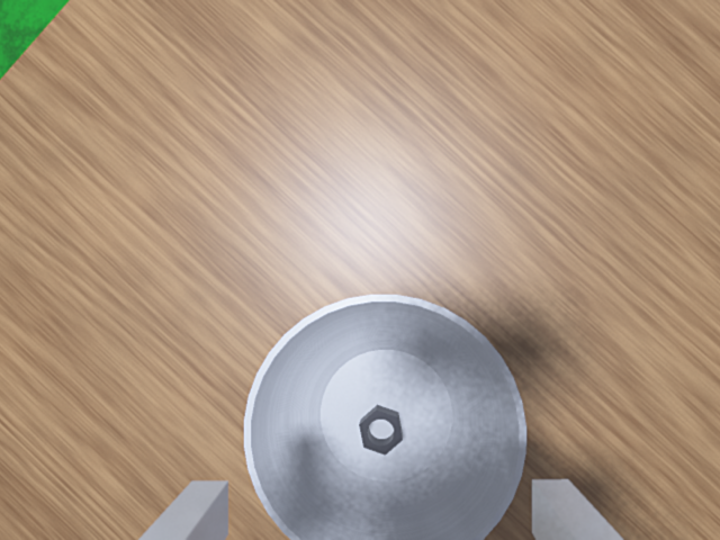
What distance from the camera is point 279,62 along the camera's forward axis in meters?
0.27

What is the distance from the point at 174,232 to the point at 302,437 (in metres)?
0.12

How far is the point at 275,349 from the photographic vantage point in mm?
232

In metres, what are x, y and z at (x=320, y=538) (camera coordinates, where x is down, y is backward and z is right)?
(0.121, -0.236, -0.018)

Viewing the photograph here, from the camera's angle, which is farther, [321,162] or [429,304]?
[321,162]

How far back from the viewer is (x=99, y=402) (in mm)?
277

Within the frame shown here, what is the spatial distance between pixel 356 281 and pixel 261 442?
0.09m

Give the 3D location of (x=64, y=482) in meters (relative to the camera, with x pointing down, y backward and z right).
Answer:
(0.110, -0.278, -0.154)

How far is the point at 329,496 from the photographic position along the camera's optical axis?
0.827 feet

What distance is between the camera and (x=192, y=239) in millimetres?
272

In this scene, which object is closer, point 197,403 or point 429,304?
point 429,304

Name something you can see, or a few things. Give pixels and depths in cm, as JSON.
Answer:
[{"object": "nut", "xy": [375, 441], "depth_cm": 25.4}, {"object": "bowl", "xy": [433, 403], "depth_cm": 25.7}]

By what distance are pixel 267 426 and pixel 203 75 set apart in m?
0.18

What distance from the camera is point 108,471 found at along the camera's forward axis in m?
0.28

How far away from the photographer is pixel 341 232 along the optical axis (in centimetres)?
26.5

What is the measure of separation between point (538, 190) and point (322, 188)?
108mm

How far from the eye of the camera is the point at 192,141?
0.27 metres
